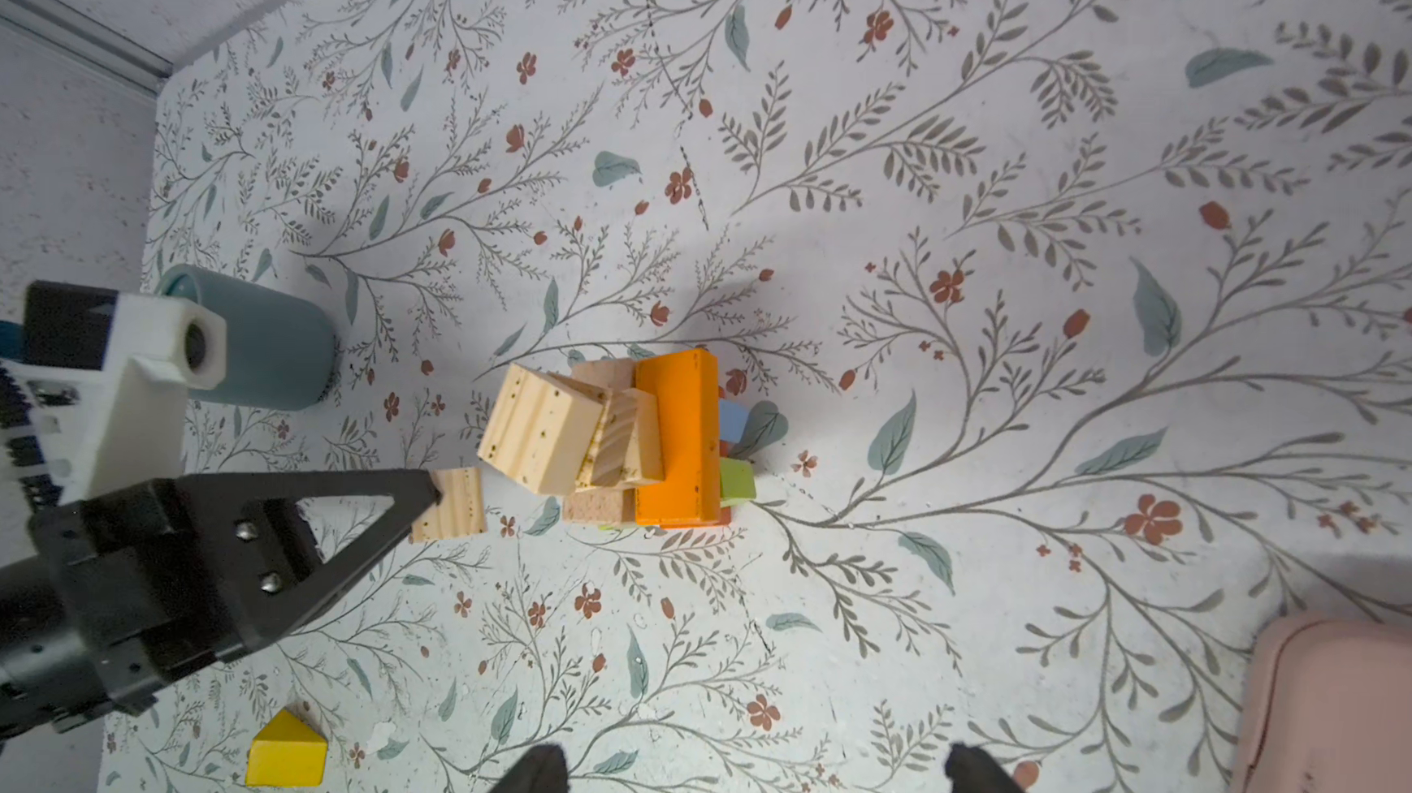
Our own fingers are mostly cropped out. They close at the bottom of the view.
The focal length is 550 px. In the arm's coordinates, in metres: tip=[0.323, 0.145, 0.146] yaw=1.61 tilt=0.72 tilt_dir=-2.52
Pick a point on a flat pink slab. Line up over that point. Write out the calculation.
Flat pink slab: pixel (1375, 786)
Spot straight below the gripper: (901, 640)
Error right in the picture ≈ 0.121 m
Error up in the picture ≈ -0.021 m
Picture right, in the arm's axes = (cos(yaw), sin(yaw)) = (cos(1.61), sin(1.61)) = (-0.039, 0.999)
Picture up, in the arm's axes = (-sin(yaw), cos(yaw)) = (-0.999, -0.039)
Move = error right × picture right + error up × picture up = 0.121 × (-0.039, 0.999) + (-0.021) × (-0.999, -0.039) = (0.016, 0.122) m
Target = tip + move = (0.323, 0.145) + (0.016, 0.122) = (0.339, 0.267) m
Length of the move = √(0.016² + 0.122²) = 0.123 m
Lined up before moving (within 0.02 m)? 0.123 ≥ 0.02, so no
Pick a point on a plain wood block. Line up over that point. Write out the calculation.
Plain wood block: pixel (449, 504)
Spot straight below the gripper: (901, 640)
Error right in the picture ≈ -0.197 m
Error up in the picture ≈ 0.054 m
Picture right, in the arm's axes = (cos(yaw), sin(yaw)) = (cos(1.61), sin(1.61)) = (-0.039, 0.999)
Picture up, in the arm's axes = (-sin(yaw), cos(yaw)) = (-0.999, -0.039)
Move = error right × picture right + error up × picture up = -0.197 × (-0.039, 0.999) + 0.054 × (-0.999, -0.039) = (-0.046, -0.199) m
Target = tip + move = (0.323, 0.145) + (-0.046, -0.199) = (0.277, -0.054) m
Length of the move = √((-0.046)² + (-0.199)²) = 0.204 m
Lined up before moving (within 0.02 m)? 0.204 ≥ 0.02, so no
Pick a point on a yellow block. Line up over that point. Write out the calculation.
Yellow block: pixel (285, 752)
Spot straight below the gripper: (901, 640)
Error right in the picture ≈ -0.393 m
Error up in the picture ≈ -0.090 m
Picture right, in the arm's axes = (cos(yaw), sin(yaw)) = (cos(1.61), sin(1.61)) = (-0.039, 0.999)
Picture up, in the arm's axes = (-sin(yaw), cos(yaw)) = (-0.999, -0.039)
Move = error right × picture right + error up × picture up = -0.393 × (-0.039, 0.999) + (-0.090) × (-0.999, -0.039) = (0.105, -0.389) m
Target = tip + move = (0.323, 0.145) + (0.105, -0.389) = (0.428, -0.244) m
Length of the move = √(0.105² + (-0.389)²) = 0.403 m
Lined up before moving (within 0.02 m)? 0.403 ≥ 0.02, so no
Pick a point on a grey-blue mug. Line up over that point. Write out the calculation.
Grey-blue mug: pixel (262, 340)
Spot straight below the gripper: (901, 640)
Error right in the picture ≈ -0.379 m
Error up in the picture ≈ 0.155 m
Picture right, in the arm's axes = (cos(yaw), sin(yaw)) = (cos(1.61), sin(1.61)) = (-0.039, 0.999)
Picture up, in the arm's axes = (-sin(yaw), cos(yaw)) = (-0.999, -0.039)
Move = error right × picture right + error up × picture up = -0.379 × (-0.039, 0.999) + 0.155 × (-0.999, -0.039) = (-0.140, -0.385) m
Target = tip + move = (0.323, 0.145) + (-0.140, -0.385) = (0.183, -0.240) m
Length of the move = √((-0.140)² + (-0.385)²) = 0.410 m
Lined up before moving (within 0.02 m)? 0.410 ≥ 0.02, so no
